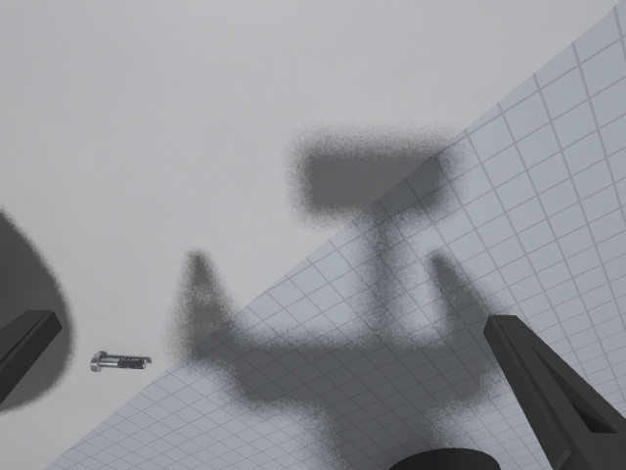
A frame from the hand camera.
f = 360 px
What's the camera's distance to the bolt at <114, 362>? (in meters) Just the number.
0.187
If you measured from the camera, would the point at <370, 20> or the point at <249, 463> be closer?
point at <370, 20>
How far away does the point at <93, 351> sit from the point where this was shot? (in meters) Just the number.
0.190
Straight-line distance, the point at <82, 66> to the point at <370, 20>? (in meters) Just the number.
0.095
